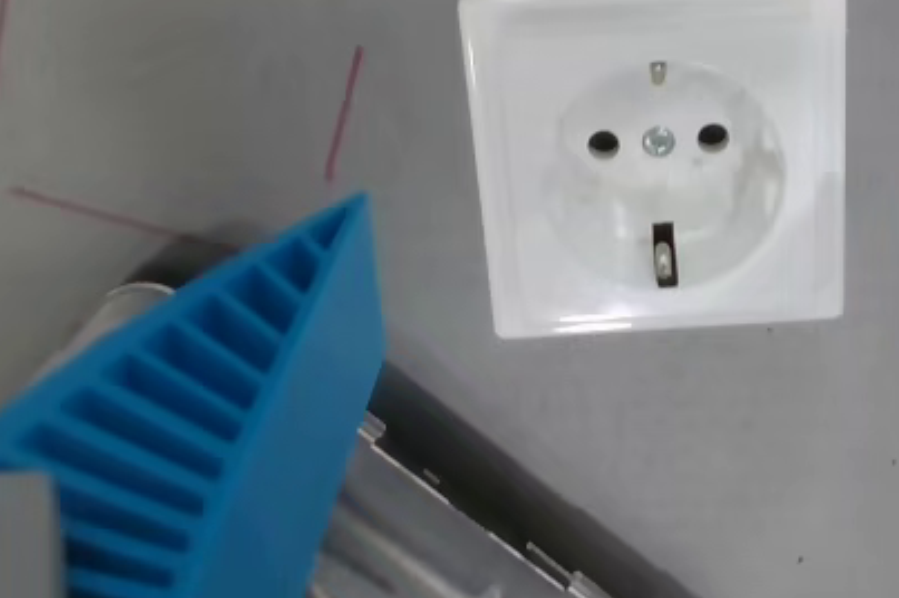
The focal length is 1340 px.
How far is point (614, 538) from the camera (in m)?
0.309
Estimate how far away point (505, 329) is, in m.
0.233
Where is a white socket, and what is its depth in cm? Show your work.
Position in the image: (654, 63)
Edge pixels: (474, 135), (843, 114)
Size in pixels = √((843 - 474)² + (135 - 114)²) = 370 px
Real size ≈ 6.0 cm
Distance from the camera = focal length · real size / size in pixels = 1340 · 6.0 / 370 = 21.7 cm
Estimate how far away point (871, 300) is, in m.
0.285
